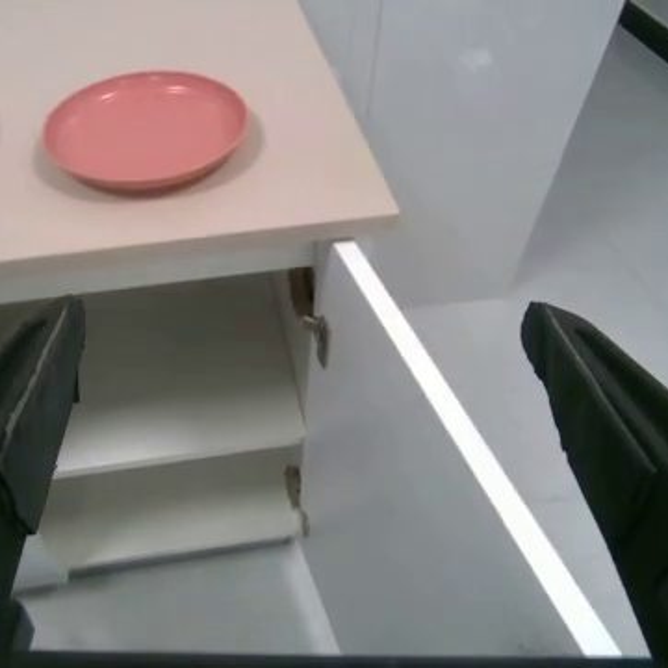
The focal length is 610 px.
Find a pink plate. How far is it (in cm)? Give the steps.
Position in the image: (147, 128)
Opposite edges: (43, 138), (247, 124)
Span in pixels = sqrt((247 - 43)^2 + (138 - 124)^2) = 204 px
True span ≈ 17.2 cm
Depth = focal length * true span / span in pixels = 610 * 17.2 / 204 = 51.4 cm
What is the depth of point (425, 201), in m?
1.255
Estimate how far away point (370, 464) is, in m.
0.536
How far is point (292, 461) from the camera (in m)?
0.984
